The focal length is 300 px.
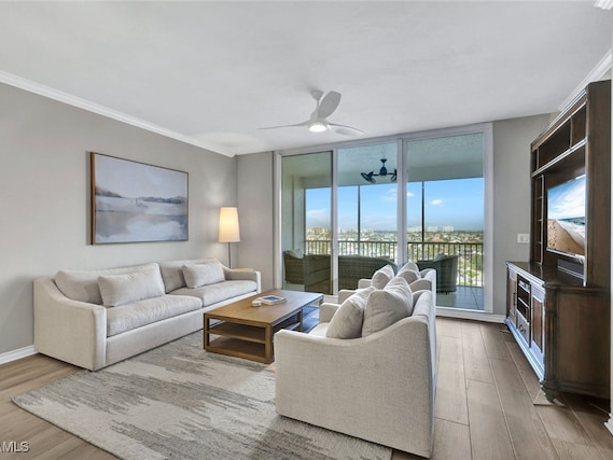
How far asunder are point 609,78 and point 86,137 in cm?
515

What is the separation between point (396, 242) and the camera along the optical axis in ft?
15.2

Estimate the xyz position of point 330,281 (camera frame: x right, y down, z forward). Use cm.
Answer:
(39, 87, 512)

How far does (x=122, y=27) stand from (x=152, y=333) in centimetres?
259

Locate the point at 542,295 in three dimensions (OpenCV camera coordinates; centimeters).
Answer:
(180, 50, 236)

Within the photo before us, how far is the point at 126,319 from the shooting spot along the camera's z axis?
275cm

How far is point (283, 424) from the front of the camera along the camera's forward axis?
1889 mm

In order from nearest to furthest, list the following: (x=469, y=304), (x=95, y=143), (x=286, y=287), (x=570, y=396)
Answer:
(x=570, y=396) → (x=95, y=143) → (x=469, y=304) → (x=286, y=287)

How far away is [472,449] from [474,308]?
113 inches

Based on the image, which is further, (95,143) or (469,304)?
(469,304)

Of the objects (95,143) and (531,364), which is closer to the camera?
(531,364)

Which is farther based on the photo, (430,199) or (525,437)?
(430,199)

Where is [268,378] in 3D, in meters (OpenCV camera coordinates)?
(-0.31, 1.21, 2.47)

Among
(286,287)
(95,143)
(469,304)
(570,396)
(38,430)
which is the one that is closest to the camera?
(38,430)

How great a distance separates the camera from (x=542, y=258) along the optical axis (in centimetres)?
343

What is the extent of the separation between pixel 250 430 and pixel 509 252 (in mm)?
3810

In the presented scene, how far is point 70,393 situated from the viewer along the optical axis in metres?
2.20

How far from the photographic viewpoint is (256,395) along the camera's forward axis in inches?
87.3

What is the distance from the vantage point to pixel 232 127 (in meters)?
4.19

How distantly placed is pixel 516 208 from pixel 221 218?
4.36 meters

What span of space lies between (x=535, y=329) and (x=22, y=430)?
12.2ft

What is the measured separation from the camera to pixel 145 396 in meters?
2.18

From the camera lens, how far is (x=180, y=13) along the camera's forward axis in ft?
6.38
